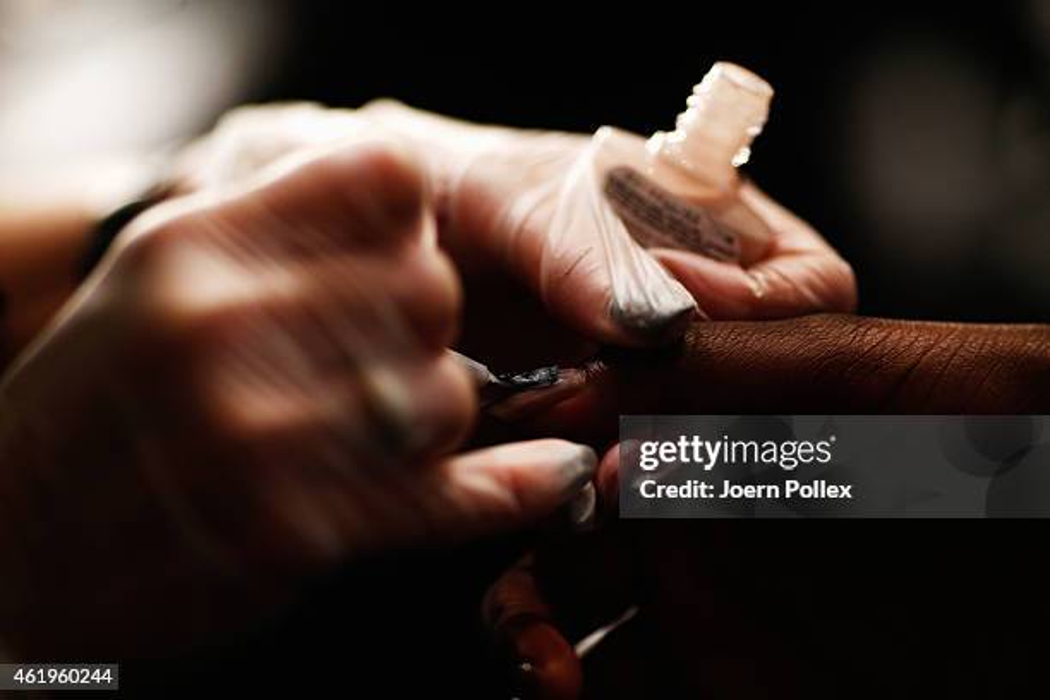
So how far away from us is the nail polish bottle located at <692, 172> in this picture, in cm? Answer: Approximately 18.5cm.
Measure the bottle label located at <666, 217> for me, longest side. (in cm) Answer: Maybe 2.8cm.
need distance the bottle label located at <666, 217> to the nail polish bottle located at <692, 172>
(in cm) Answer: Best guess: 1.0cm.
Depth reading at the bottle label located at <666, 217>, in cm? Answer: It's about 18.4cm away.
